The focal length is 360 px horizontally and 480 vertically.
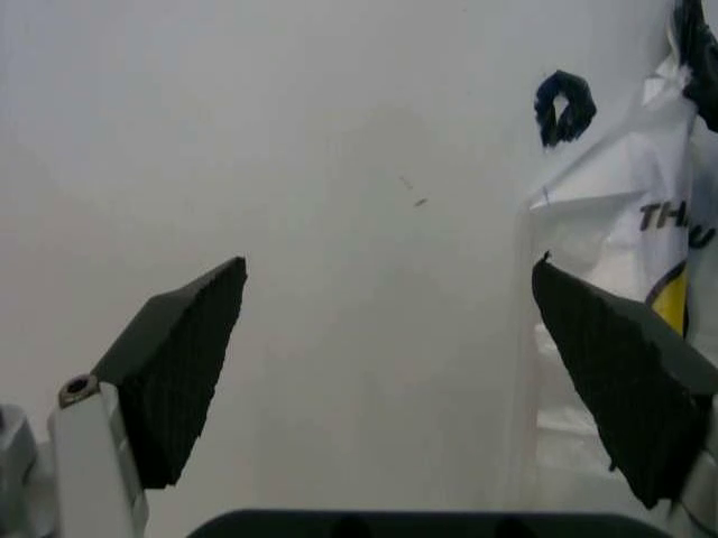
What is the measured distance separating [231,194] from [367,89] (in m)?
0.142

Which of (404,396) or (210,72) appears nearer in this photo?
(210,72)

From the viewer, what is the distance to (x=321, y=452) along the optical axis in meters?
0.369

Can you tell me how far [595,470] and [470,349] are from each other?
128 mm

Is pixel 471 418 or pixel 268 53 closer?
pixel 268 53

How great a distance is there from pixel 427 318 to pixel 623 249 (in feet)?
0.582

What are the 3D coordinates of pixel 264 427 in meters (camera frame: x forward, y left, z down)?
(0.359, 0.095, 0.116)

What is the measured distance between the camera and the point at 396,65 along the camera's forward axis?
32.8 centimetres

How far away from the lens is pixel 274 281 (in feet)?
1.120

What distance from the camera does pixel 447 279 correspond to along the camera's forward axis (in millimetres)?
360

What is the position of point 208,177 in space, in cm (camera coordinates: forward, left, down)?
(32.2, 13.5, -6.3)

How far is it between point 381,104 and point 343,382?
0.203m

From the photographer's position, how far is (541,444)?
0.348m

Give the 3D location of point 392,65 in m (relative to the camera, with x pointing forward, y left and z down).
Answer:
(0.327, -0.029, -0.140)

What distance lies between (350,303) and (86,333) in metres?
0.244

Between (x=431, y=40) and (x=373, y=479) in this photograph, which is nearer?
(x=431, y=40)

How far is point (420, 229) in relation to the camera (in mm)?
351

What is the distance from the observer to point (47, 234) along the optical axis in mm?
313

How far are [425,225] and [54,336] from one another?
1.153 ft

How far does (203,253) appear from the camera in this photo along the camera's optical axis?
1.083 feet

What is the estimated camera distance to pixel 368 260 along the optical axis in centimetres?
34.9
